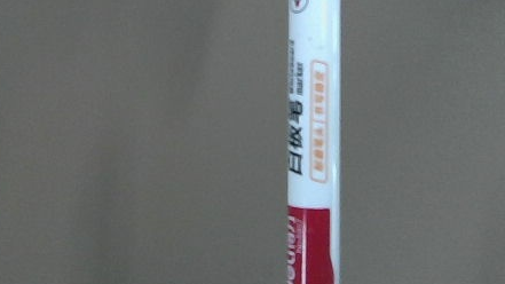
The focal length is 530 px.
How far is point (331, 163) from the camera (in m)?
0.135
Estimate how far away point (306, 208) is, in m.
0.134
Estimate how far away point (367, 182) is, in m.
0.298
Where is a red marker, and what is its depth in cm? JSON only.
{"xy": [313, 269], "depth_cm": 13.3}
